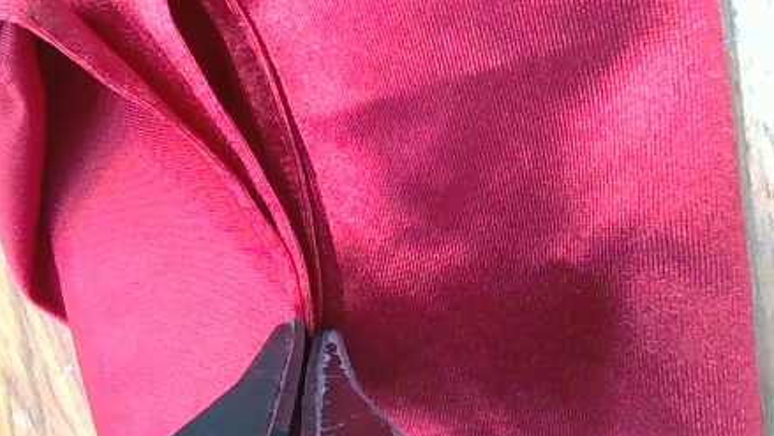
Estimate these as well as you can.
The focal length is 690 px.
Give me the side offset to the red cloth at (413,115), measured from the fingertips. Give it in meters. A rough figure will do. Reply in plain English. Answer: Maybe 0.02 m to the right.
Please estimate how far the red cloth at (413,115) lies ahead of the gripper tips along its pointing axis. Give it in meters. A rough figure will do. Reply in plain English. Answer: Close to 0.02 m.
